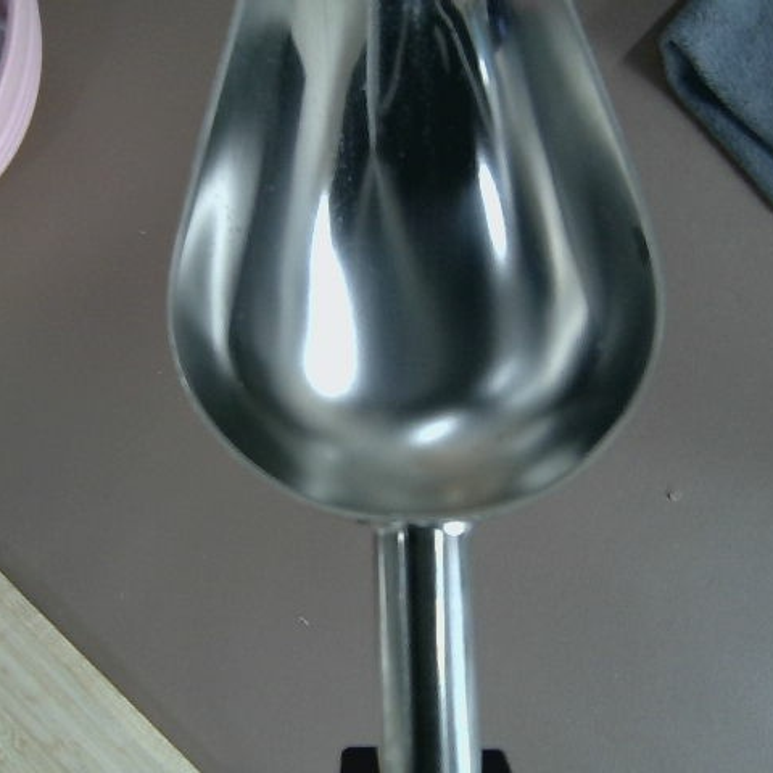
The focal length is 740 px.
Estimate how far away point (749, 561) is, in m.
0.373
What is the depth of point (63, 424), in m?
0.369
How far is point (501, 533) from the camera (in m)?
0.372
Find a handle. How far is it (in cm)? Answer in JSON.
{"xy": [430, 717], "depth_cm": 10.3}
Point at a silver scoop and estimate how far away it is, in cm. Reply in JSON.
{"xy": [416, 289], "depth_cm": 12.5}
